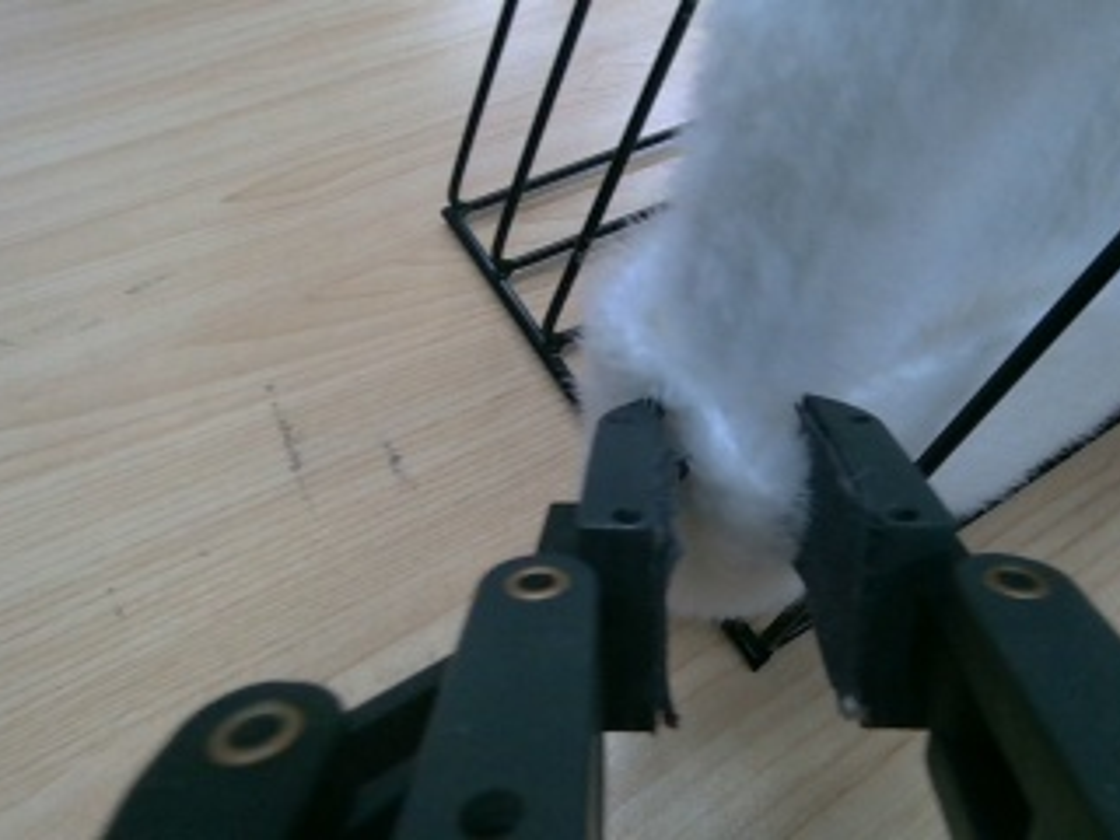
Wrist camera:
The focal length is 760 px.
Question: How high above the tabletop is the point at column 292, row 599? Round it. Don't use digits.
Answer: zero centimetres

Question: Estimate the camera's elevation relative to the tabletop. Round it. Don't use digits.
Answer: sixteen centimetres

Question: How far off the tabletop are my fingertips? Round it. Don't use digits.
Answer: six centimetres

